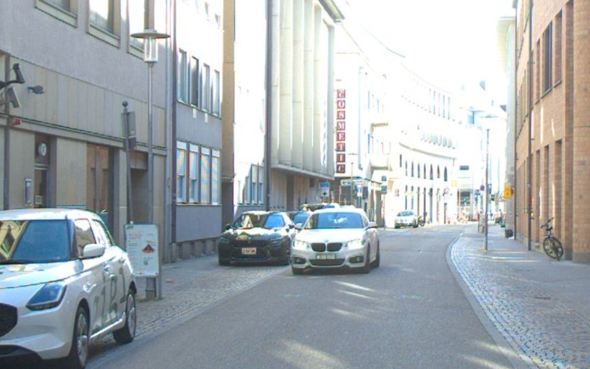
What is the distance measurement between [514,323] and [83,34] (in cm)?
1207

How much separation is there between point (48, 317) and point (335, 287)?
11060 millimetres

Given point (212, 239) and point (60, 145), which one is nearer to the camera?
point (60, 145)

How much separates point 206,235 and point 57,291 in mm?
24806

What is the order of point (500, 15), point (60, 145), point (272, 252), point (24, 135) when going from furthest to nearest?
point (500, 15) > point (272, 252) > point (60, 145) > point (24, 135)

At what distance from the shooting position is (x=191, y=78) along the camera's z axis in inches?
1321

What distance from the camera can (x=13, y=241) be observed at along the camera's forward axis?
1263 cm

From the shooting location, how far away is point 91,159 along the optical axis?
80.4 feet

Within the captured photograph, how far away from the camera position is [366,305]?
17.2 meters

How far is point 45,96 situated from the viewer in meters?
21.5

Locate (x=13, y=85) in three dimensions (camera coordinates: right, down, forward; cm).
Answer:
(-473, -158, 1980)

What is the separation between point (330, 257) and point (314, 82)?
3690 centimetres

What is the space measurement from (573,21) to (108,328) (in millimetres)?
25095

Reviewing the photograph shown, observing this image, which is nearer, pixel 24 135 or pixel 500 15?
pixel 24 135

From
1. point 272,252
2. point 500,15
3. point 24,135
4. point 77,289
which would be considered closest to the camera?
point 77,289

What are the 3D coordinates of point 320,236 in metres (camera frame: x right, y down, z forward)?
(0.58, 1.10, 26.24)

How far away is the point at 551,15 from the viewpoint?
3756 centimetres

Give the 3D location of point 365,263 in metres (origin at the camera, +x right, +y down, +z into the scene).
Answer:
(1.59, 1.67, 26.17)

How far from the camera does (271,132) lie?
157 ft

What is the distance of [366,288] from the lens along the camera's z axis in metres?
20.7

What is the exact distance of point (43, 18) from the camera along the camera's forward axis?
21613 millimetres

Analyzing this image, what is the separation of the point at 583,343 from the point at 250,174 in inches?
1215

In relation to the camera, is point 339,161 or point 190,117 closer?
point 190,117
